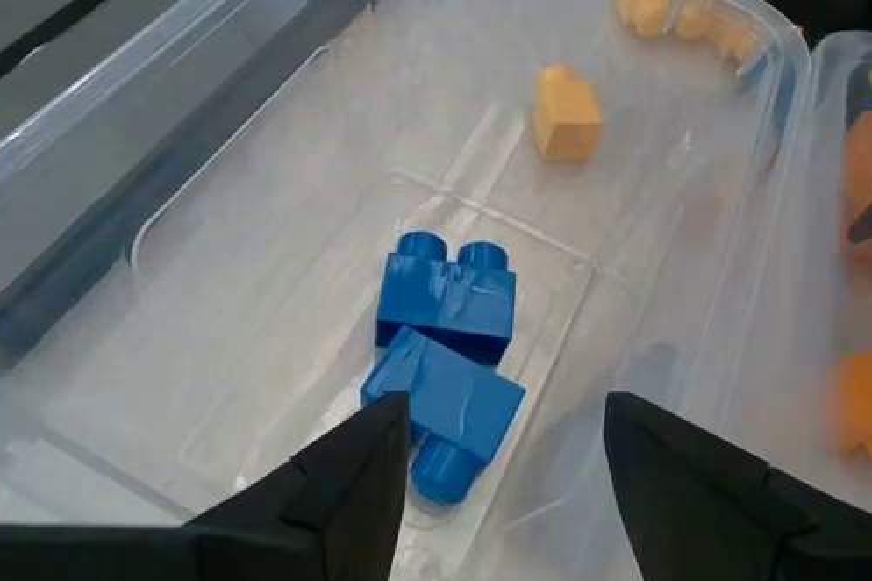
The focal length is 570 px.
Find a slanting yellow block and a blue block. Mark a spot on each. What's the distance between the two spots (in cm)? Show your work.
Slanting yellow block: pixel (567, 113), depth ~ 34.6 cm
Blue block: pixel (451, 299), depth ~ 26.9 cm
Gap in the image plane ~ 13.8 cm
Depth gap = 34.6 - 26.9 = 7.7 cm
Total distance = sqrt(gap in the image plane**2 + depth gap**2) = sqrt(13.8**2 + 7.7**2) = 15.8 cm
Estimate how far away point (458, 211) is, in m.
0.34
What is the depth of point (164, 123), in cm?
33.7
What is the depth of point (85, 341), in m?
0.28
